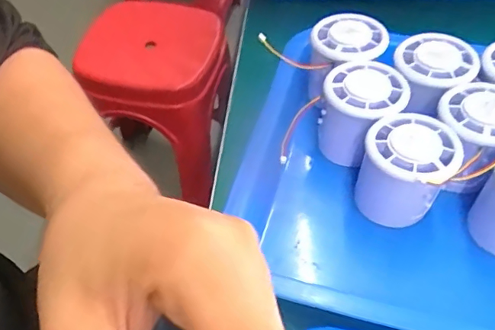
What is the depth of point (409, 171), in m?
0.29
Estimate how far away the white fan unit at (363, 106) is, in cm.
34.2
